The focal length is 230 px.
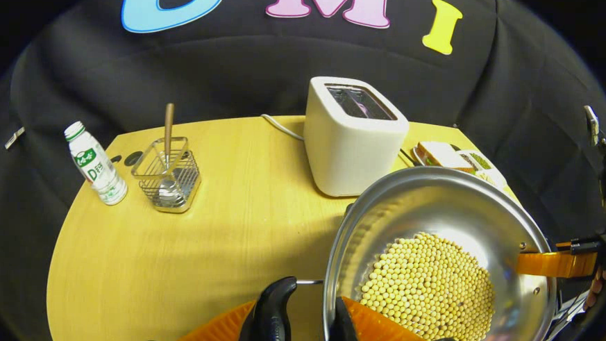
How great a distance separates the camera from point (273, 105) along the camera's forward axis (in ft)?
2.165

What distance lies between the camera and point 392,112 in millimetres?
309

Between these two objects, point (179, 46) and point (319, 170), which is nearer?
point (319, 170)

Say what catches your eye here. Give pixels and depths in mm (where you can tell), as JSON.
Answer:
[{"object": "wire basket", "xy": [170, 175]}, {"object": "white toaster", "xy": [353, 137], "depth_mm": 279}, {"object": "drink bottle", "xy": [97, 163]}, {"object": "steel pot", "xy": [443, 207], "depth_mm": 209}]

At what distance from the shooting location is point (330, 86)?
39.3cm

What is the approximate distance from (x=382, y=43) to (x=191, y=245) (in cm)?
73.9

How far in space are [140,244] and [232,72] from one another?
1.762 ft

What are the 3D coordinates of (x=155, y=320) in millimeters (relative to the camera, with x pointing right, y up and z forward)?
(-204, -222, 184)

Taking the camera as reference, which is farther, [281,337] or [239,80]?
[239,80]

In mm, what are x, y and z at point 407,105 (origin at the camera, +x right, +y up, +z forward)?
(372, 277, 706)

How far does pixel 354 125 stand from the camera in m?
0.270

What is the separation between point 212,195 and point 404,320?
35.9cm

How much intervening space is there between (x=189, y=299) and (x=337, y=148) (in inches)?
12.31

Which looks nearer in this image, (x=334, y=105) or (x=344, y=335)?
(x=344, y=335)

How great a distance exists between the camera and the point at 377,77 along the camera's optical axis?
2.035ft

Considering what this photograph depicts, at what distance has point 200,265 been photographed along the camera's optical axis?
0.267m

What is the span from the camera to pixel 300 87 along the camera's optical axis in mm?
630

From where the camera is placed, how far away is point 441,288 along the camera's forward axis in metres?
0.161
